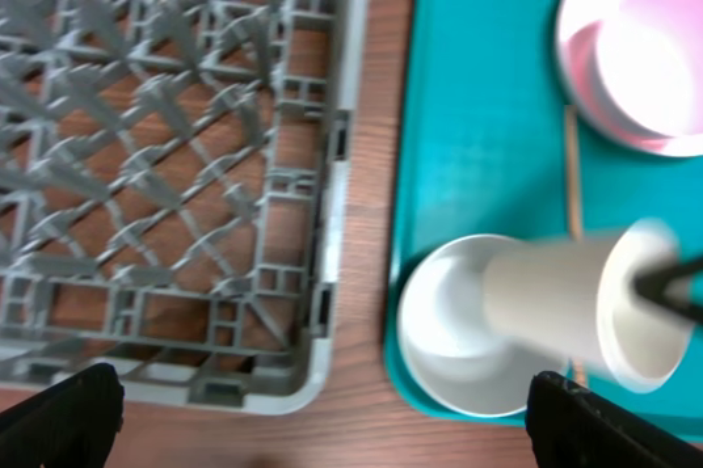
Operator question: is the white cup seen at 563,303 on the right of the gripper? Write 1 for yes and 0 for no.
1
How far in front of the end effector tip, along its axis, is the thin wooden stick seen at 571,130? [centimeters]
The thin wooden stick seen at 571,130: 27.7 centimeters.
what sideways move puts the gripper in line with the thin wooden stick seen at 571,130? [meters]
My estimate is 0.199 meters right.
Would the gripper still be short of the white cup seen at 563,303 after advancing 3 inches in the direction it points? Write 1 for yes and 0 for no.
1
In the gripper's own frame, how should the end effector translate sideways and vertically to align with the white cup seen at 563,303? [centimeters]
It's 12.2 centimeters right and 5.4 centimeters down.
